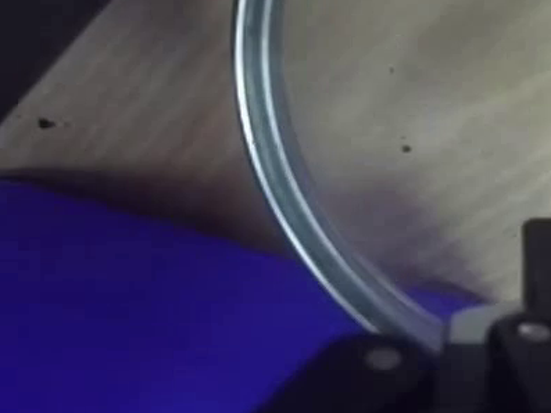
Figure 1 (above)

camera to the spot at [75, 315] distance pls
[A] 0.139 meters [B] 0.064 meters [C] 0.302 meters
[C] 0.302 meters
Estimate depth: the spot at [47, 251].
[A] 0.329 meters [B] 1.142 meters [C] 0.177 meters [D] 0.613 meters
[A] 0.329 meters
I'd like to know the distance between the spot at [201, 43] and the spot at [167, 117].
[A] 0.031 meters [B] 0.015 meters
[A] 0.031 meters
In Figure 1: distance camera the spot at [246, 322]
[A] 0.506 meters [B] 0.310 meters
[B] 0.310 meters
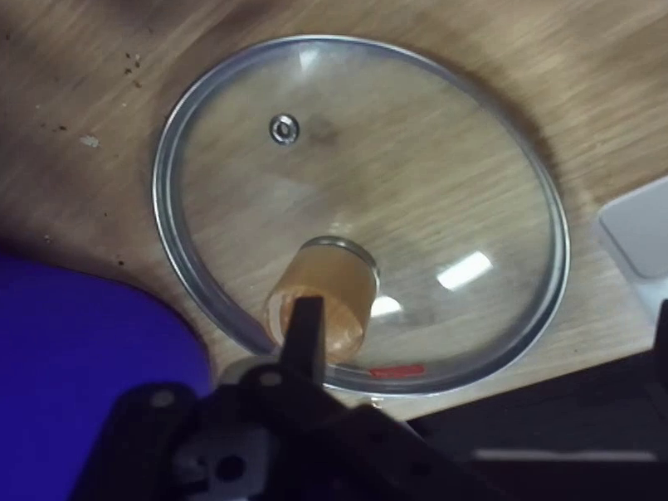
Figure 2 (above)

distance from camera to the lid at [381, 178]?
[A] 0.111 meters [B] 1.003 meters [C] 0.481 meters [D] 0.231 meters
[D] 0.231 meters
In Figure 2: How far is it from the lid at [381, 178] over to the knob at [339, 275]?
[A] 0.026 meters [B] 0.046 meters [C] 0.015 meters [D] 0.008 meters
[B] 0.046 meters
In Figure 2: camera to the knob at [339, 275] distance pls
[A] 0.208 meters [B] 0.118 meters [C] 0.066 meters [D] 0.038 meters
[A] 0.208 meters
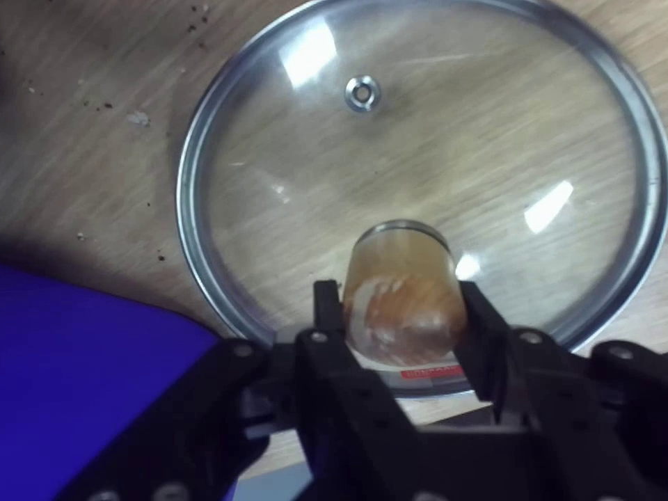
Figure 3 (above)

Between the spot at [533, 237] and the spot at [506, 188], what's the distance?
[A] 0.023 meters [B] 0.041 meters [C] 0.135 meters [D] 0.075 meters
[A] 0.023 meters
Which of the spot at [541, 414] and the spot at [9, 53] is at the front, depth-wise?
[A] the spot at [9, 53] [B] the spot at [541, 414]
[B] the spot at [541, 414]
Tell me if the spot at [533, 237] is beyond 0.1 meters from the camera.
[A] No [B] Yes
[B] Yes
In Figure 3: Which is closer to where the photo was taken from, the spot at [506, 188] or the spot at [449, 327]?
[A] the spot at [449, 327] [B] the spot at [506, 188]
[A] the spot at [449, 327]
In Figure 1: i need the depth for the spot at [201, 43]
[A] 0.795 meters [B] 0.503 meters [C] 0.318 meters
[C] 0.318 meters
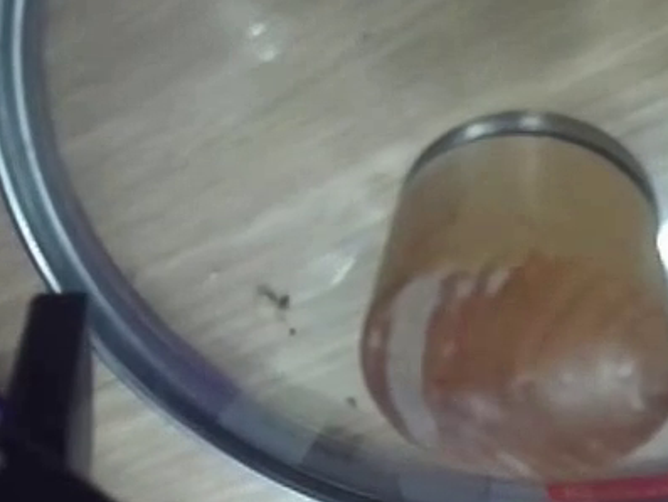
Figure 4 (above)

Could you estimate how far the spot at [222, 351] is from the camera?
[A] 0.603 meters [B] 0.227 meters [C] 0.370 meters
[B] 0.227 meters
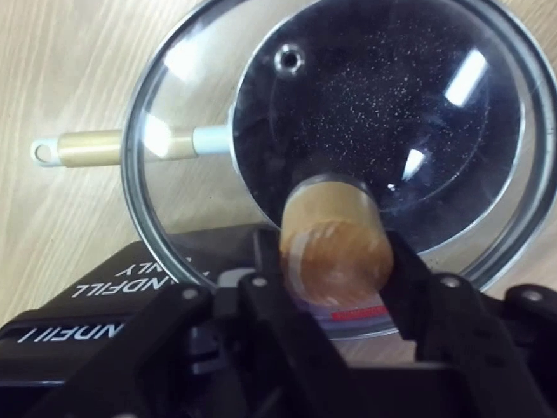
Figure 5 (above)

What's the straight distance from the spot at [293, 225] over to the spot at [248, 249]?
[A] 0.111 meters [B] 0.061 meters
[B] 0.061 meters
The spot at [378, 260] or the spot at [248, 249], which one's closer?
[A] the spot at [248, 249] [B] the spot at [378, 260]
[B] the spot at [378, 260]
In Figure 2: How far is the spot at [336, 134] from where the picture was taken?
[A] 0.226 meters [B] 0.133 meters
[A] 0.226 meters
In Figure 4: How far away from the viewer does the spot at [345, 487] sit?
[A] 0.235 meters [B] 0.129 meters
[A] 0.235 meters
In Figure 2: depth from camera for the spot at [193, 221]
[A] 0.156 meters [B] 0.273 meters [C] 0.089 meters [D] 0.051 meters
[B] 0.273 meters
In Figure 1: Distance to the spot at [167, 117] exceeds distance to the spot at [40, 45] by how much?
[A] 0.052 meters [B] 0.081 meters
[B] 0.081 meters
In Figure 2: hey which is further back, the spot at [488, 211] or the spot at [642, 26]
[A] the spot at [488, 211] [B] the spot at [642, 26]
[A] the spot at [488, 211]
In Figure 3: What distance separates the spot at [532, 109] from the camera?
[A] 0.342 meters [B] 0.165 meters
[B] 0.165 meters
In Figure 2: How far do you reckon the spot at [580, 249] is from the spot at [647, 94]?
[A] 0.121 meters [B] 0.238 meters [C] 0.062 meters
[C] 0.062 meters
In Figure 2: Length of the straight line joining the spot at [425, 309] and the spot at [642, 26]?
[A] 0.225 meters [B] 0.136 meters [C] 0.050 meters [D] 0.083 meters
[B] 0.136 meters
